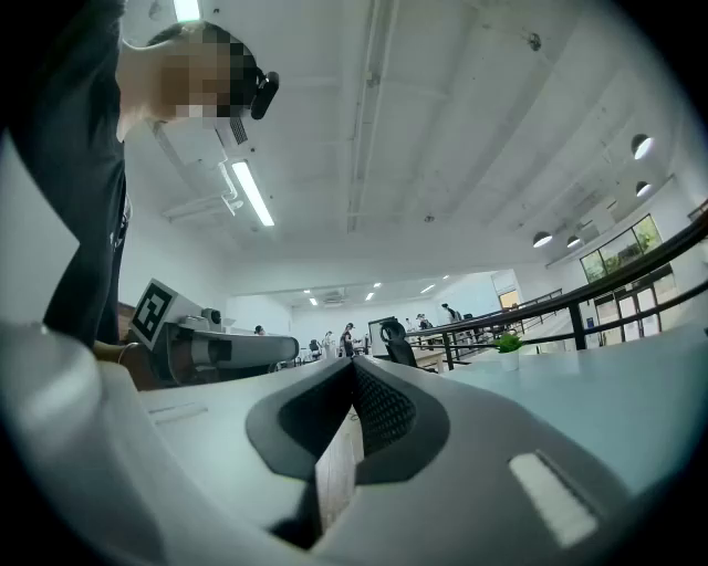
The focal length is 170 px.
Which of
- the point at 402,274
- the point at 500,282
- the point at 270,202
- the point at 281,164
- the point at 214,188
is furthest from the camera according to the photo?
the point at 500,282

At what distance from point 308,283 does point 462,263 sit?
4011mm

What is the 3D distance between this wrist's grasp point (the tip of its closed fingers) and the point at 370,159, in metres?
2.791

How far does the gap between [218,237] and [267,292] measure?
1.635 metres

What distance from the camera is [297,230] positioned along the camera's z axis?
364.0cm

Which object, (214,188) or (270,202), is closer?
(214,188)

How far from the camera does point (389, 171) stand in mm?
2696

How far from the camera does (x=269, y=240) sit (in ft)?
12.019

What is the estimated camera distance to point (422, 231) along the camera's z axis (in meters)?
4.102

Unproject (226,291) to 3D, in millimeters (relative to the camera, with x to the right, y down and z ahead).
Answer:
(-2913, 289, 3244)

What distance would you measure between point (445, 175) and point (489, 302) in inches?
183.64

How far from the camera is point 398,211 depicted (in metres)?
3.691

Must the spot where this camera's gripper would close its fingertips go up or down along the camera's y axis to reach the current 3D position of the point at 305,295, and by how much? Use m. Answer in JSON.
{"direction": "down", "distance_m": 0.520}

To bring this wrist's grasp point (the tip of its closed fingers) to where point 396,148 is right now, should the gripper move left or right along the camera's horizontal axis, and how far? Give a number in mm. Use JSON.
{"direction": "right", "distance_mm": 686}

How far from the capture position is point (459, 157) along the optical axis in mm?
2434

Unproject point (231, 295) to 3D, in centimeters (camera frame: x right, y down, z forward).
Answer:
(-277.2, 38.7, 326.8)

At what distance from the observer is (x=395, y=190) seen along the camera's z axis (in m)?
3.129

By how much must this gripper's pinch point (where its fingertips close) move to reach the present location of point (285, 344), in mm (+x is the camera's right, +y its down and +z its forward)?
(-64, 15, 52)

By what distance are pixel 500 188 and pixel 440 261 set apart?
243.3 cm

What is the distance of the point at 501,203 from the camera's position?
137.94 inches

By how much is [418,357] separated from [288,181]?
313.7 cm

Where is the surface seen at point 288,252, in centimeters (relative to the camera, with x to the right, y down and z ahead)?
(-153.2, -60.0, 367.3)

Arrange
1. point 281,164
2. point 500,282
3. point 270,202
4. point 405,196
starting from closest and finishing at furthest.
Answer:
1. point 281,164
2. point 270,202
3. point 405,196
4. point 500,282

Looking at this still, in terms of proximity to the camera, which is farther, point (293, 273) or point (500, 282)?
point (500, 282)

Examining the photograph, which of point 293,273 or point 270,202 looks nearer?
point 270,202

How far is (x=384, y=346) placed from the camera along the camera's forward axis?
1834 millimetres

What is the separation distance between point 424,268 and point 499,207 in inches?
116.99
